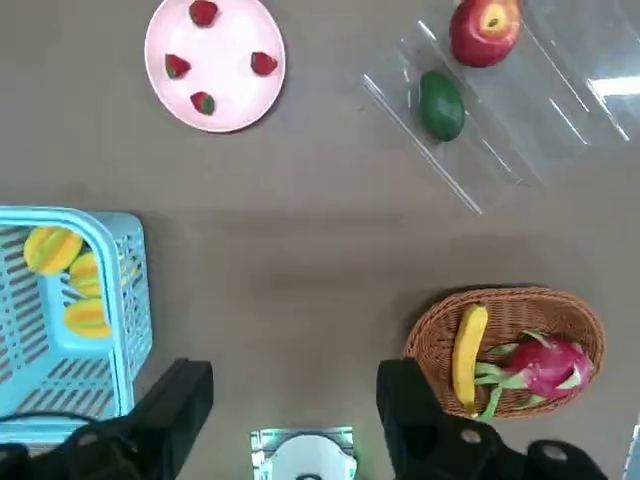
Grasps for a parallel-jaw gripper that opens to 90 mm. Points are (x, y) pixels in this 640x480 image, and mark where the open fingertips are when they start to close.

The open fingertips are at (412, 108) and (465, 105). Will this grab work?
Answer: Yes

